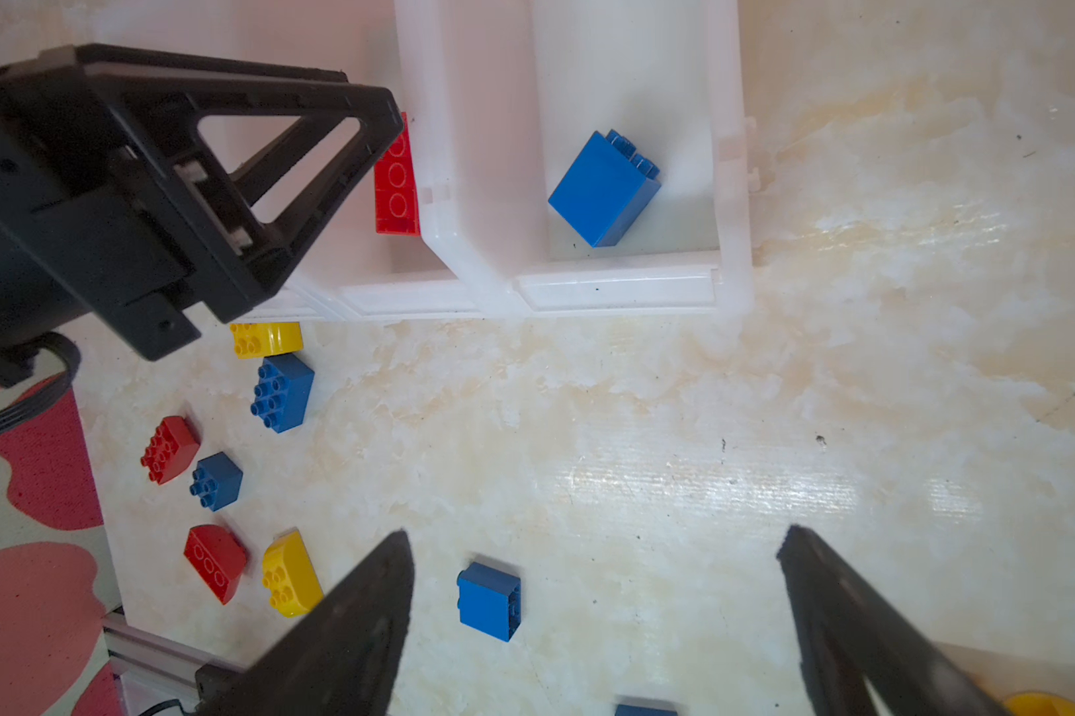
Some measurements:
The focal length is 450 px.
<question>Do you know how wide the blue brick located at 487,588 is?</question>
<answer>0.042 m.</answer>
